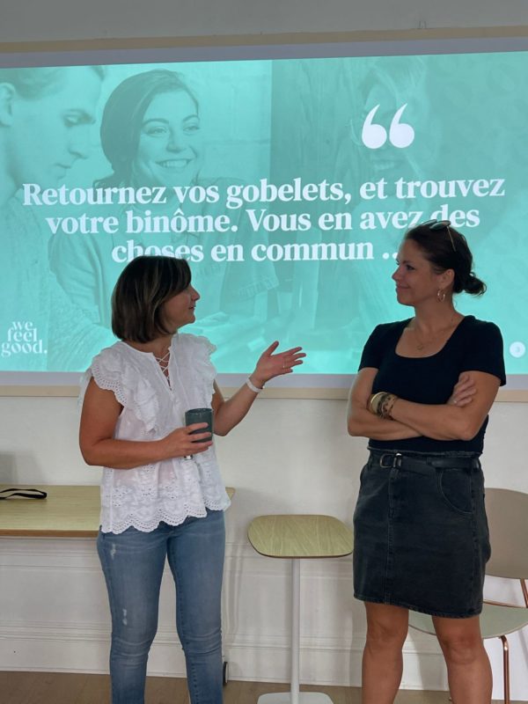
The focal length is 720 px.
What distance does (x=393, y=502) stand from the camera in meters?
1.96

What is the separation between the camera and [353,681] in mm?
2848

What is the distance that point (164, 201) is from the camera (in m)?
2.89

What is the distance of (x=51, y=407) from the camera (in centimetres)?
294

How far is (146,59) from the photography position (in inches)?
113

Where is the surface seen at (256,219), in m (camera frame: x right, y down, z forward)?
(-0.03, -0.53, 2.87)

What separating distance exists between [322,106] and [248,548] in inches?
70.6

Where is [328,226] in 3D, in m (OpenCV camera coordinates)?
(0.26, -0.50, 2.84)

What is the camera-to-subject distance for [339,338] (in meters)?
2.85

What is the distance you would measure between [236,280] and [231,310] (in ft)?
0.40

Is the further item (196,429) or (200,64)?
(200,64)

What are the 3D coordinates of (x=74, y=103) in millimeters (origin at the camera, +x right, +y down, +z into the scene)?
(-770, -1009, 2904)

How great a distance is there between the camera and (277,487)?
289 cm

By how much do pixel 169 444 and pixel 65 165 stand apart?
5.25ft

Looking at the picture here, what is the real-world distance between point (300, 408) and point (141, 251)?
91 centimetres

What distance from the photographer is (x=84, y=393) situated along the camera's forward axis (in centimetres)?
189

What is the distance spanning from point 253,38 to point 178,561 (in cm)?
202

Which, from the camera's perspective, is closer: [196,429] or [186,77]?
[196,429]

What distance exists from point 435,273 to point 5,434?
1.91m

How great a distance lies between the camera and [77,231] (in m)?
2.93

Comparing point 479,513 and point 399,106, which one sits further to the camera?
point 399,106
